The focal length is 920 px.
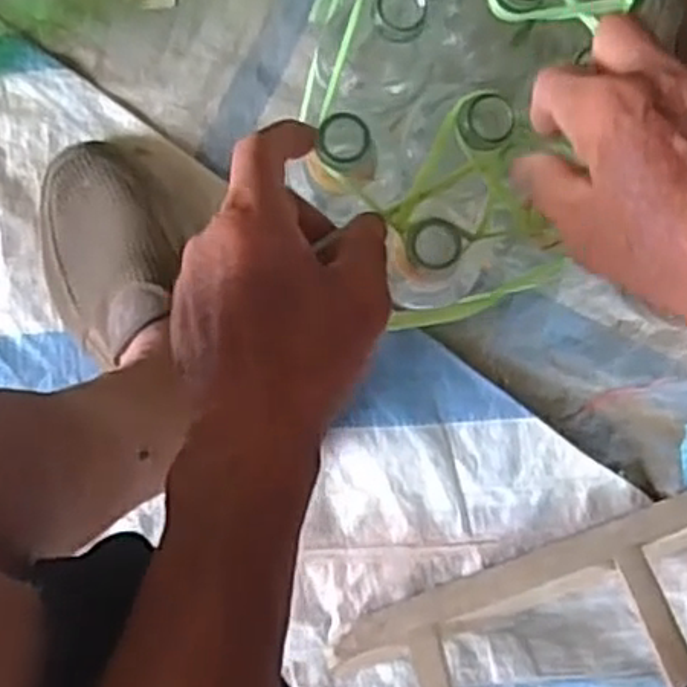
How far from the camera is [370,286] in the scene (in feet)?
1.27

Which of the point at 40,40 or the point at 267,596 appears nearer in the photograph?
the point at 267,596

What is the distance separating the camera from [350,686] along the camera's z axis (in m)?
0.72

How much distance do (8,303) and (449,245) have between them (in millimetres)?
423

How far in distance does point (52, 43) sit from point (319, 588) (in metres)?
0.46

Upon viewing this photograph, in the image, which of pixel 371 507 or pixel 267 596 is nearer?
pixel 267 596

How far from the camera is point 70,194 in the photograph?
689 mm

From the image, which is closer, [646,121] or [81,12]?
[646,121]

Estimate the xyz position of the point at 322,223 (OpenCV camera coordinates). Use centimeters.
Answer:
(-0.9, -5.6, 43.4)

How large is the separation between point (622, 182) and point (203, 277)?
0.17 meters

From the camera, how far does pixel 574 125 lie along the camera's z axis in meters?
0.34

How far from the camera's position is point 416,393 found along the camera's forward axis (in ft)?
2.27

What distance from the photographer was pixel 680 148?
1.036 ft

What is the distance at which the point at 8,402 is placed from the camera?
0.42m

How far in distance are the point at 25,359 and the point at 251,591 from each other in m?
0.47

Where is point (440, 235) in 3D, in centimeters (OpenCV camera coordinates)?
(4.6, -5.1, 42.9)

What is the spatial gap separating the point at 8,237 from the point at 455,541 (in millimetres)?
406

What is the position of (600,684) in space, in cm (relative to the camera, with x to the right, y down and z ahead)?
(19.8, 26.1, 70.6)

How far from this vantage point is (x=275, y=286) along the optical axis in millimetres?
362

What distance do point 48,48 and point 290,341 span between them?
0.48m

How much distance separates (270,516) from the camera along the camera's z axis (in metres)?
0.33
